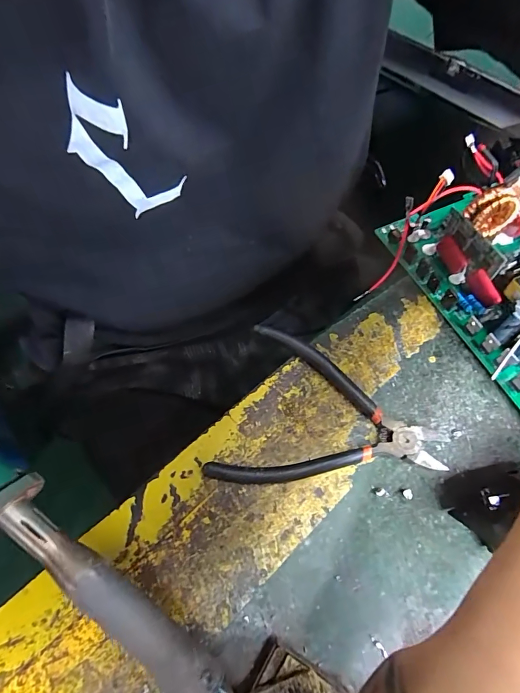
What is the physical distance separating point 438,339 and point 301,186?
14.7cm

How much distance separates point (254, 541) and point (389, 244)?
0.253 m

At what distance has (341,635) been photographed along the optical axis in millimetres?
193

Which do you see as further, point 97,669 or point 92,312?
point 92,312

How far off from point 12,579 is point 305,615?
94.6cm

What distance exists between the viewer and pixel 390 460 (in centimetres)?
23.9

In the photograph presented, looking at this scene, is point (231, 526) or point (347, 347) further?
point (347, 347)

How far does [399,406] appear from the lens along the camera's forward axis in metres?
0.257

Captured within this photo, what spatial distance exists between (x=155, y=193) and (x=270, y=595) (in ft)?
0.816

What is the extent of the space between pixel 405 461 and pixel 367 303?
121 millimetres

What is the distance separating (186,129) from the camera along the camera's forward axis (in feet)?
0.711

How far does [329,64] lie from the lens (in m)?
0.188

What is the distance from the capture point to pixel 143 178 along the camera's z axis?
23.6 cm

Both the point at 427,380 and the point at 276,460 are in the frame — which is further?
the point at 427,380

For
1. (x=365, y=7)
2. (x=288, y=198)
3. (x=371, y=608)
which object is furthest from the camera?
(x=288, y=198)

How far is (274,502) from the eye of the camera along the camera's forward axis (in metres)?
0.228

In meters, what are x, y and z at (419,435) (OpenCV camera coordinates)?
(0.102, 0.058, 0.239)

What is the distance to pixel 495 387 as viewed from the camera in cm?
26.1

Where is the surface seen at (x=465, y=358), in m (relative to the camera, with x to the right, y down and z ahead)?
(0.149, 0.010, 0.274)

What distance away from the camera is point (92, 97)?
0.601 feet

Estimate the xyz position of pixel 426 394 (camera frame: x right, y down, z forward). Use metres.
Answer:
(0.115, 0.034, 0.261)

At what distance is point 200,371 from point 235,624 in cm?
21.9

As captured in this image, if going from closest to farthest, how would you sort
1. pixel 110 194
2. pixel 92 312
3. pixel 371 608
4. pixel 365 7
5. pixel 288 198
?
pixel 365 7
pixel 371 608
pixel 110 194
pixel 288 198
pixel 92 312
